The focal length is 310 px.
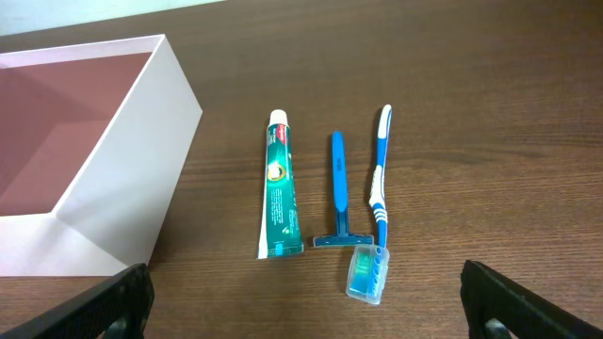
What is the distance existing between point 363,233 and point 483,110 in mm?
178

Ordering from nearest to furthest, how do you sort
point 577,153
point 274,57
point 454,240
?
point 454,240 → point 577,153 → point 274,57

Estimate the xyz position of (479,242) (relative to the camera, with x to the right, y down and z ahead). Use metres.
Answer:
(0.127, 0.052, 0.214)

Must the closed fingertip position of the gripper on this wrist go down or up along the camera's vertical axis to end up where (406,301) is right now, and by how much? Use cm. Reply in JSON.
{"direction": "down", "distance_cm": 5.1}

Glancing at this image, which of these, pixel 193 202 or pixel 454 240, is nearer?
pixel 454 240

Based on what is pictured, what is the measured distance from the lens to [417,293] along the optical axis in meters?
0.199

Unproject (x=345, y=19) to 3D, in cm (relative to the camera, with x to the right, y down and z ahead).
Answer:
(6.8, -21.9, 44.7)

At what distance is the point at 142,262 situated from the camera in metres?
0.233

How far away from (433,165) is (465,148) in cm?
3.6

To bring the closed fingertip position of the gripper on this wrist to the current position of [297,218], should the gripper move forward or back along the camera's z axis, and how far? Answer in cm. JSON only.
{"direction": "forward", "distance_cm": 13.9}

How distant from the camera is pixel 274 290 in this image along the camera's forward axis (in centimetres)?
21.3

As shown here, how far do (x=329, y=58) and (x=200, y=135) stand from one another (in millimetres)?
187

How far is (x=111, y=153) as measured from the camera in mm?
202

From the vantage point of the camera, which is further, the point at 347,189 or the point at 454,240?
the point at 347,189

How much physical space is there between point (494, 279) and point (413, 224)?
155 millimetres

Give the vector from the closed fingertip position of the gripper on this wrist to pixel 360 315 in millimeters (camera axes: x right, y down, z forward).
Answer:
(40, 60, 100)

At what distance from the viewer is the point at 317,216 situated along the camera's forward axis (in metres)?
0.245

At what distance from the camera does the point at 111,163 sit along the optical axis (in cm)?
20.2

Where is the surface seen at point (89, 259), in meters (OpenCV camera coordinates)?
(-0.144, 0.063, 0.208)

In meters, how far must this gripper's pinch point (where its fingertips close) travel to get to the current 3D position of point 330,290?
0.125

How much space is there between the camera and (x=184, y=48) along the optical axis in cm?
45.8

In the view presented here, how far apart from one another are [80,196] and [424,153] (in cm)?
25.8

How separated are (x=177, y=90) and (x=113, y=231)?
0.477 feet

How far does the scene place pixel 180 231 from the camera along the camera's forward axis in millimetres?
254

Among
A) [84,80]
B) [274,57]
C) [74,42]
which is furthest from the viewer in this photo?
[74,42]

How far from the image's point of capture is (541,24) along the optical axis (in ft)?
1.217

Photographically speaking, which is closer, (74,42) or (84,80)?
(84,80)
